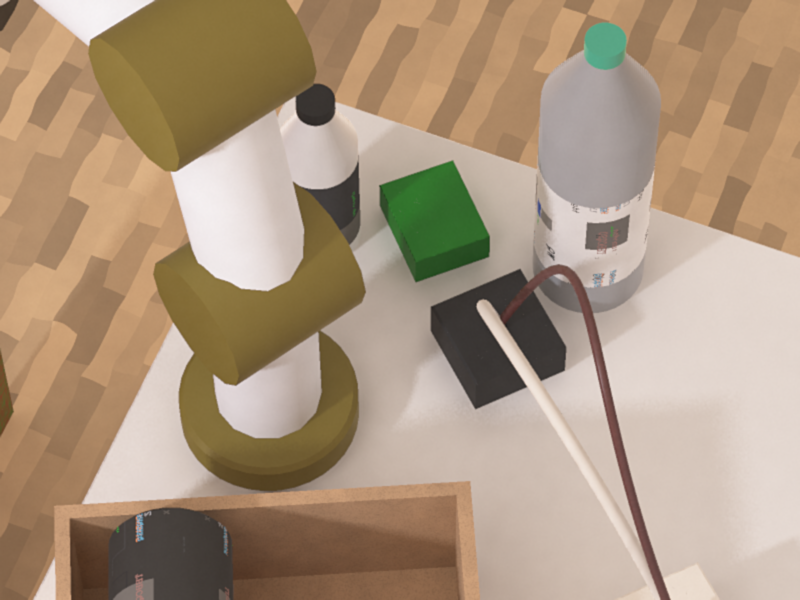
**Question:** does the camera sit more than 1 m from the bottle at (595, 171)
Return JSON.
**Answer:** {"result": true}

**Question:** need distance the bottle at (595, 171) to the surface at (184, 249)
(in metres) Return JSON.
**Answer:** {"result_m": 0.31}

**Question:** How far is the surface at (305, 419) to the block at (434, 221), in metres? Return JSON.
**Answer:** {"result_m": 0.21}

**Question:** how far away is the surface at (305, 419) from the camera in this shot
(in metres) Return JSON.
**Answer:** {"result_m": 2.62}

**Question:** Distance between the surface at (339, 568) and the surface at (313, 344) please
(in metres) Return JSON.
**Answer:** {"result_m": 0.17}

